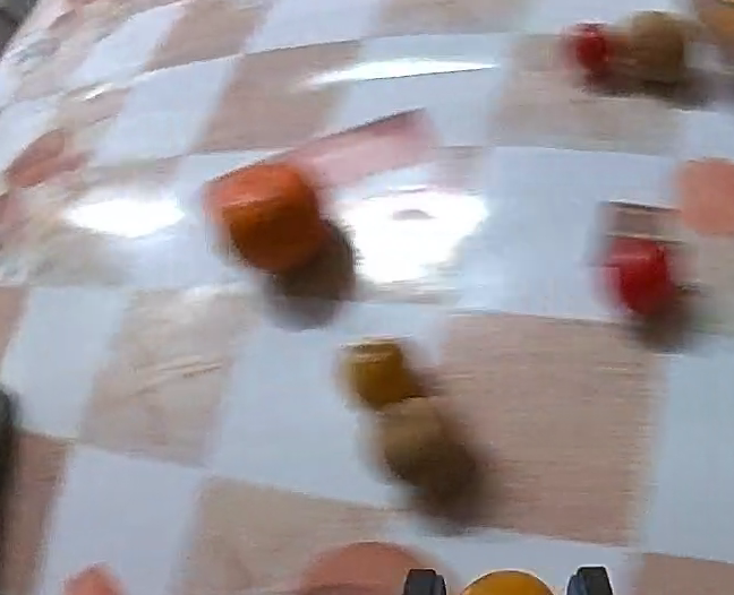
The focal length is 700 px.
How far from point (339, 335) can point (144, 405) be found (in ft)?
0.250

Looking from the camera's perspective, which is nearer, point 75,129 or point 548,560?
point 548,560

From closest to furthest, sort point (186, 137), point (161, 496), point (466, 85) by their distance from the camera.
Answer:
point (161, 496) < point (466, 85) < point (186, 137)

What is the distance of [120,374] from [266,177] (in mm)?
91

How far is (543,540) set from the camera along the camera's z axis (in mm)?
167

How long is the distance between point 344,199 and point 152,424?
0.336 feet

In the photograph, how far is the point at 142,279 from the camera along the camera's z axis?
0.873 ft

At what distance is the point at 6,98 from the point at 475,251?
1.174 ft

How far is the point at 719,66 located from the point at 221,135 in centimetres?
20.0

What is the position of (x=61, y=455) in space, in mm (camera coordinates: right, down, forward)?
(-117, 54, 241)

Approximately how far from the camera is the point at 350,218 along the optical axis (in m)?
0.241

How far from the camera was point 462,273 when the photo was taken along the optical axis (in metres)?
0.215

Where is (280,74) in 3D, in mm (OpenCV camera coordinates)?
(-41, -100, 299)

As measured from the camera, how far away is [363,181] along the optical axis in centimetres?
24.8

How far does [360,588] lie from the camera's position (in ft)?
0.584

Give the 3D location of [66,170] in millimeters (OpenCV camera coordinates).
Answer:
(-154, -68, 328)

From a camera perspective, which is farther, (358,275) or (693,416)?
(358,275)

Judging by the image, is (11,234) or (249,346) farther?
(11,234)

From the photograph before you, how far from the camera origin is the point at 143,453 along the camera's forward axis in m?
0.226

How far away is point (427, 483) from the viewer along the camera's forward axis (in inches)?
6.86

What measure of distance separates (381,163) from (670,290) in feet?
0.380

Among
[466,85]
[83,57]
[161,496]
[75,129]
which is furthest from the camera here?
[83,57]

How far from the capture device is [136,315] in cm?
25.8
